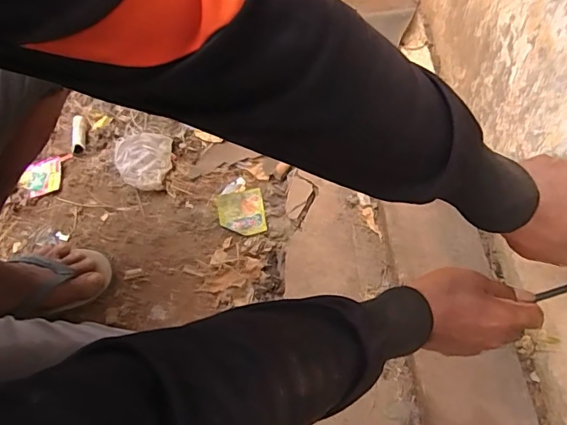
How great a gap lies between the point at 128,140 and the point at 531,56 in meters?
0.65

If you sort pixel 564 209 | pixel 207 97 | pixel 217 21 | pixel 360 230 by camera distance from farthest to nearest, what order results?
pixel 360 230 > pixel 564 209 > pixel 207 97 > pixel 217 21

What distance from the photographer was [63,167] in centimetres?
86.9

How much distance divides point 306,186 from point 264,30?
1.682 ft

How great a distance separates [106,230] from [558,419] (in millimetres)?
695

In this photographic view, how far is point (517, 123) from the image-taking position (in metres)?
0.56

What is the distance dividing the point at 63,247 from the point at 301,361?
58.4cm

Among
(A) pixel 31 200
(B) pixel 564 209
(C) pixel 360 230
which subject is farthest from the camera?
(A) pixel 31 200

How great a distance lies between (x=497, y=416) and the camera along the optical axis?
19.90 inches

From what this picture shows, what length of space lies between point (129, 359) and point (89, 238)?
576 mm

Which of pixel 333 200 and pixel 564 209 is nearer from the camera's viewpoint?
pixel 564 209

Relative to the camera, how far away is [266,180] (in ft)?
2.59

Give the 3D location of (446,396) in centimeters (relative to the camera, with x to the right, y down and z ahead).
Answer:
(18.3, 20.6, 52.3)

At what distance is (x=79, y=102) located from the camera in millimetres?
951

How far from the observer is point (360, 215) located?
0.70 metres

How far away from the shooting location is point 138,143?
84.5cm

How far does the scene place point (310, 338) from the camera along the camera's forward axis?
13.08 inches

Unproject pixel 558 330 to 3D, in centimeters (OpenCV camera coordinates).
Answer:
(30.0, 12.9, 50.9)

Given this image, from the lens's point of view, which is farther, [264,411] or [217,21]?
[264,411]

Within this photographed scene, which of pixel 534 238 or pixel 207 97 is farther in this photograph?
pixel 534 238

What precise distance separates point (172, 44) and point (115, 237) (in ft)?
2.00

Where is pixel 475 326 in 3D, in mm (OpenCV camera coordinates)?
(169, 101, 414)

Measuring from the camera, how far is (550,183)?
373 mm
